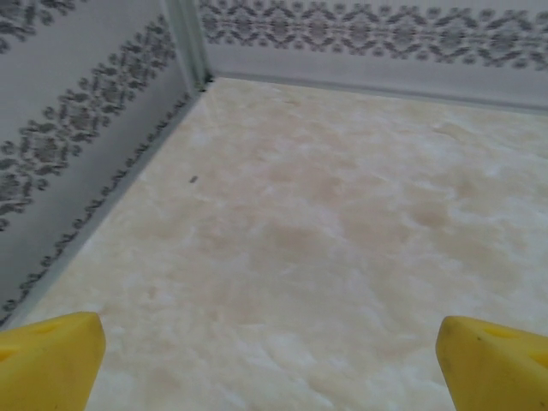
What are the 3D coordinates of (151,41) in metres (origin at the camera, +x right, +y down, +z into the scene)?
(-0.175, -0.251, 0.503)

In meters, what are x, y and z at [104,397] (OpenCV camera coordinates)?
(-0.139, 0.160, 0.281)

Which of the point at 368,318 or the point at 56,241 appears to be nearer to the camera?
the point at 368,318

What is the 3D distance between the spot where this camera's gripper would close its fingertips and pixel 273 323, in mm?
221

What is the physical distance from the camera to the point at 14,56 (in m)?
0.335

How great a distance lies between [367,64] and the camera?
0.502 meters

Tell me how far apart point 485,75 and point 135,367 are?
0.548 metres

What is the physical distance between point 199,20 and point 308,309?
0.491 m

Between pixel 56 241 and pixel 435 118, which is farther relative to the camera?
pixel 435 118

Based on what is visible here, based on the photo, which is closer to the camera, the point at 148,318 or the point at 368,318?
the point at 368,318

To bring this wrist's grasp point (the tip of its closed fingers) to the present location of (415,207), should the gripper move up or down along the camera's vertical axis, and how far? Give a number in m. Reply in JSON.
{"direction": "up", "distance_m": 0.035}

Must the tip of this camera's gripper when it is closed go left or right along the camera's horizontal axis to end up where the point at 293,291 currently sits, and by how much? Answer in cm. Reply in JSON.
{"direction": "right", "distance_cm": 2.3}

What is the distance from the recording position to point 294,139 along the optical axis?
451 mm

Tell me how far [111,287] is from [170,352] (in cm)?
10.0

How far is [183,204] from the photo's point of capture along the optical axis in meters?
0.403

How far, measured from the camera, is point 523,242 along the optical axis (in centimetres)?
32.3

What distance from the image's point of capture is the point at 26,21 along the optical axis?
338 millimetres

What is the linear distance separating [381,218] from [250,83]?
32.2 cm

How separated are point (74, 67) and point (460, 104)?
0.503 metres

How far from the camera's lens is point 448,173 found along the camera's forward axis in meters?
0.386

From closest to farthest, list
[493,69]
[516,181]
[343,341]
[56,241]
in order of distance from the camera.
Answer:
[343,341] → [516,181] → [56,241] → [493,69]

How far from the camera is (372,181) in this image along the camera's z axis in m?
0.392

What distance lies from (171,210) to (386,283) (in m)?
0.250

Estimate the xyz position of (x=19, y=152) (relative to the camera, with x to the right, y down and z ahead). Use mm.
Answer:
(-268, -60, 358)

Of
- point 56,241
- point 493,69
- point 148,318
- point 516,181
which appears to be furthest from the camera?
point 493,69

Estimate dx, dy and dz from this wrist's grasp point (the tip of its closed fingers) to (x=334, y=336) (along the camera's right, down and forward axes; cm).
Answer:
(5.6, 7.7, 19.6)

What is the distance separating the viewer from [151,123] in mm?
543
